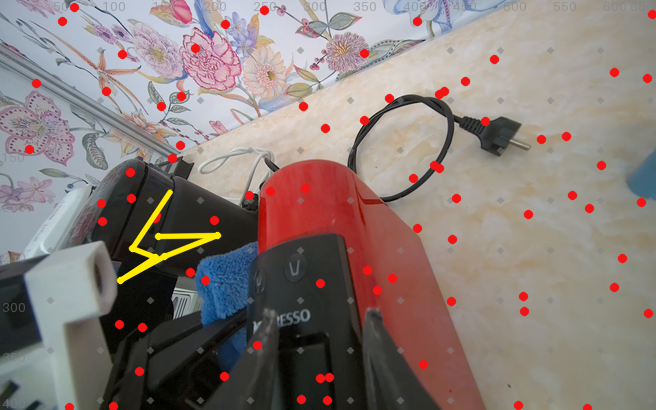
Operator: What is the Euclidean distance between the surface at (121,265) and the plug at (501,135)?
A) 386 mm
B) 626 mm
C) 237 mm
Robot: A
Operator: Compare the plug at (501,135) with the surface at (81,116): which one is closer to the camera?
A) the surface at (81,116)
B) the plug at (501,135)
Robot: B
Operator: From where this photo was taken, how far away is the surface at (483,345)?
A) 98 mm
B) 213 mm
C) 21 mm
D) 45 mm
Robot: B
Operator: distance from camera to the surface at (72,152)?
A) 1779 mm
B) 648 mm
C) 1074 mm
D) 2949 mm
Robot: B
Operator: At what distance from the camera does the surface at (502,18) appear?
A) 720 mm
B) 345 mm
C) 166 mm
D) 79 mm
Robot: B
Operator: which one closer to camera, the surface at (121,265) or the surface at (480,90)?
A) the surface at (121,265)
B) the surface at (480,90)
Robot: A
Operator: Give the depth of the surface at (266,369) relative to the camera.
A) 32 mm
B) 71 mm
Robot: B
